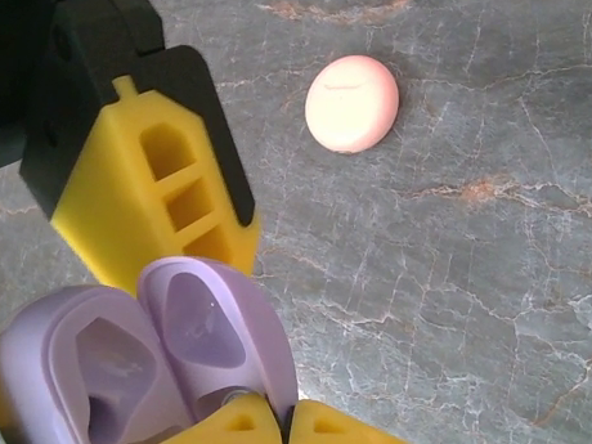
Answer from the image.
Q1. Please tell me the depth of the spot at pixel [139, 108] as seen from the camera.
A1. 9.0 centimetres

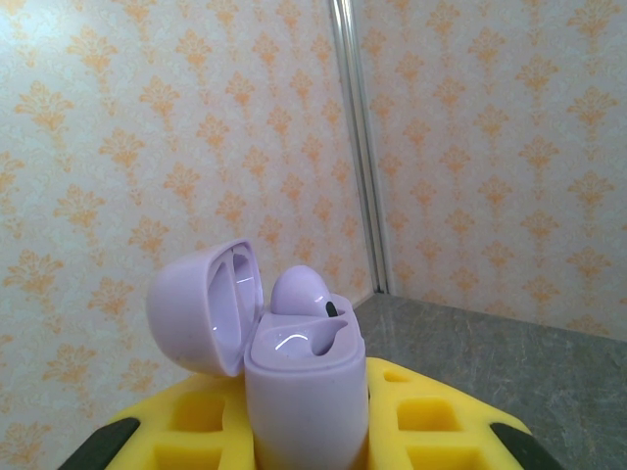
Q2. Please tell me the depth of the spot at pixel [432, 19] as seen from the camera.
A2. 67.2 centimetres

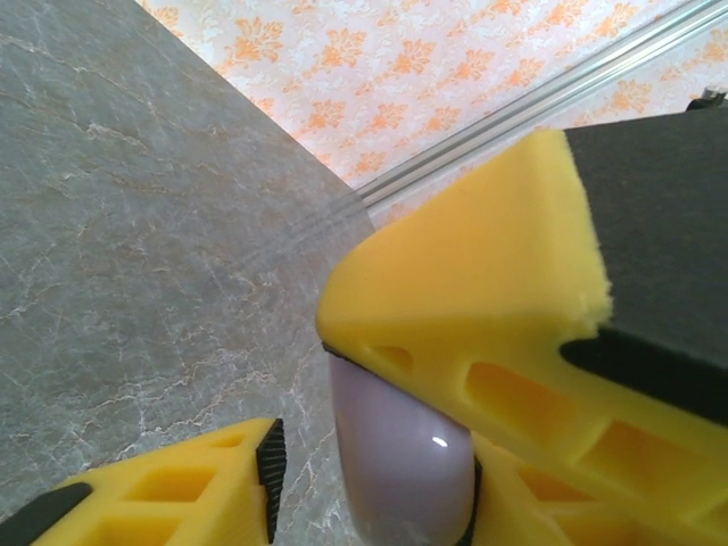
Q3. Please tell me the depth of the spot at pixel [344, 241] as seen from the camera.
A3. 51.6 centimetres

